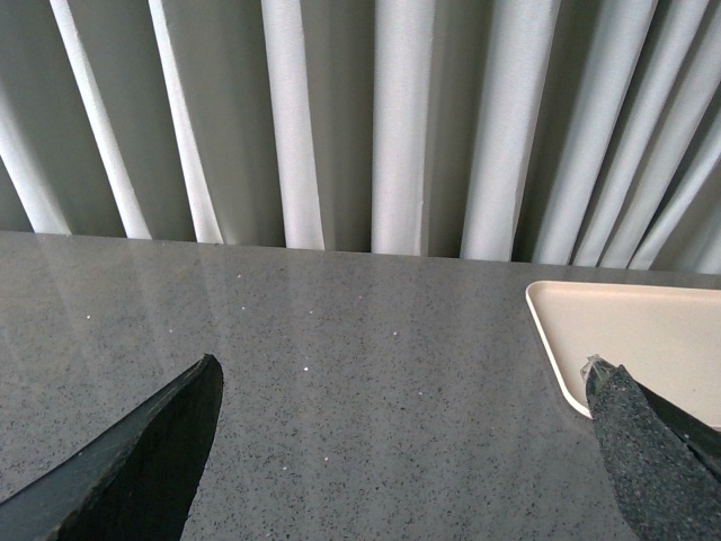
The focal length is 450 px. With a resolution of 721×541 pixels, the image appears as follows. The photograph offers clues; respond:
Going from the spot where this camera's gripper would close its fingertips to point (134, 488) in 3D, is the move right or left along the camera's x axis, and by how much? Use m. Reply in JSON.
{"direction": "left", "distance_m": 0.044}

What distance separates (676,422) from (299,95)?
21.22 inches

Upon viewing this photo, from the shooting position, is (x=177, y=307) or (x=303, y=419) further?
(x=177, y=307)

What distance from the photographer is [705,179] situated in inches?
21.28

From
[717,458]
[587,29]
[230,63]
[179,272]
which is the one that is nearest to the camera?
[717,458]

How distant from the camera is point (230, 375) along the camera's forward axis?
0.45 meters

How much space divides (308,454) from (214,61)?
0.47 meters

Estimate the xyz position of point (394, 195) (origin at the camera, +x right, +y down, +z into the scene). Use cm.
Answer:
(4.8, -11.1, 61.2)

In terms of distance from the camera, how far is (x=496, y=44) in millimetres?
505

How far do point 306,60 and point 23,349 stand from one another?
447 mm

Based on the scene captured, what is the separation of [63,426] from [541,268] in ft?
1.92

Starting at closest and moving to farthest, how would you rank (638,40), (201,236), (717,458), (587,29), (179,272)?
(717,458), (638,40), (587,29), (179,272), (201,236)

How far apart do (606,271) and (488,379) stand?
1.007 ft

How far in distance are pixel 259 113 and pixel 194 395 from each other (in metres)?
0.59

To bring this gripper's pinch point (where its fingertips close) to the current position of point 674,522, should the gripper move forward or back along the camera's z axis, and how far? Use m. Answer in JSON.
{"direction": "back", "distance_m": 0.028}

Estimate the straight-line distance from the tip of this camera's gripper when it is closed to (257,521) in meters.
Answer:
0.28

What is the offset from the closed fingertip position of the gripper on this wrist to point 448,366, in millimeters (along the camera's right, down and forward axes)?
(82, 70, 355)

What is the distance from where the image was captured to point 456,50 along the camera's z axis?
52.6 cm

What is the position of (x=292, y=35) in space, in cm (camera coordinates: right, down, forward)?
(-7.6, -27.1, 50.1)

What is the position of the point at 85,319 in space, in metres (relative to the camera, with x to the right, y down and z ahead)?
(-0.324, 0.050, 0.526)

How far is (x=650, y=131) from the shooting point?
20.03 inches

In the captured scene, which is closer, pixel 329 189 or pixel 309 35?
pixel 309 35

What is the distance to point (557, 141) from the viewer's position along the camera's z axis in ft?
1.87

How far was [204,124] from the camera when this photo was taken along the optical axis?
57.4cm

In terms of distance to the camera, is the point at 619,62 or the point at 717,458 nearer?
the point at 717,458

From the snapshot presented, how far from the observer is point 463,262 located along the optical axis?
646 millimetres

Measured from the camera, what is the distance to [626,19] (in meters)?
0.45
